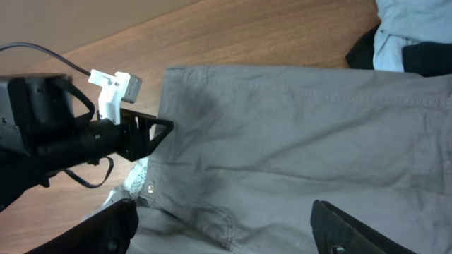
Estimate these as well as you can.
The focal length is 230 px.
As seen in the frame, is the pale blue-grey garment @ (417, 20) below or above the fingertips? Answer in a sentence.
In the frame, the pale blue-grey garment @ (417, 20) is above the fingertips.

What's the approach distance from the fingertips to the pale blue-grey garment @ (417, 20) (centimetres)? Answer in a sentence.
Looking down the gripper's axis, the fingertips are behind the pale blue-grey garment @ (417, 20) by 30 centimetres.

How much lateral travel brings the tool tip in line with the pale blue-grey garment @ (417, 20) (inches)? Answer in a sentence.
With respect to the gripper tips, the lateral displacement of the pale blue-grey garment @ (417, 20) is 11 inches to the right.

